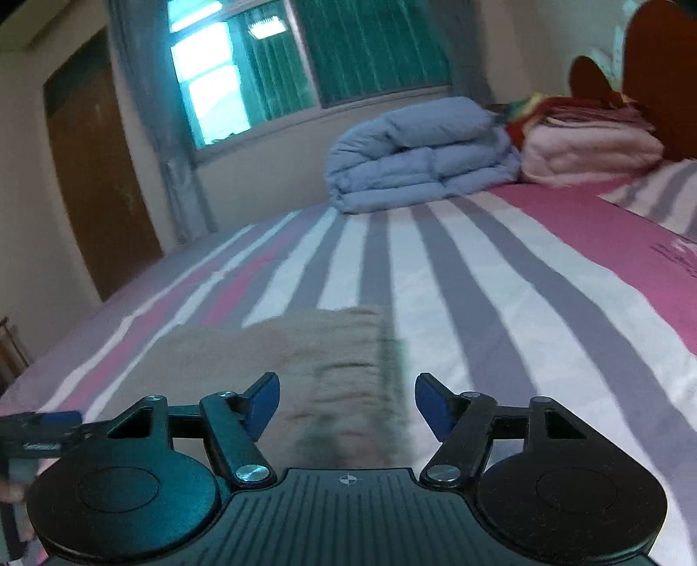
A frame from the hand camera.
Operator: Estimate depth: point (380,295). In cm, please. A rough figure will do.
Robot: 39 centimeters
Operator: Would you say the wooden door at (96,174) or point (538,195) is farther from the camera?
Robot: the wooden door at (96,174)
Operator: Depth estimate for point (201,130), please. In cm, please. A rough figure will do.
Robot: 165 centimeters
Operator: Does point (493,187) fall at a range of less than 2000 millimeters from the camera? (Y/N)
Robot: Y
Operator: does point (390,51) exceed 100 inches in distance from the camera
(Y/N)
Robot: N
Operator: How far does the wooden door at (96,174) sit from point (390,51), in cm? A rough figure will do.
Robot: 207 centimeters
